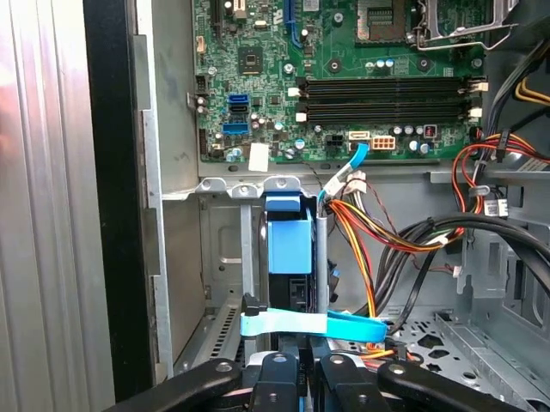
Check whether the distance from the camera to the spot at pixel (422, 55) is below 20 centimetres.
No
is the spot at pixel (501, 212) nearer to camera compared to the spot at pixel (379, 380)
No
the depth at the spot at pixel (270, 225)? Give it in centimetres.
Depth: 16.7 centimetres.
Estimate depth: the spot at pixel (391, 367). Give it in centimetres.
The camera is 10.8 centimetres from the spot at pixel (391, 367).
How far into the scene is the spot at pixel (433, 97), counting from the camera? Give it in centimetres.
28.7 centimetres.
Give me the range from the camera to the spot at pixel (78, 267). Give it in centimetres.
34.5 centimetres or so.
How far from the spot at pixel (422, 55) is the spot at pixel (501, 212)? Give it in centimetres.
Around 14.5 centimetres, point to point.
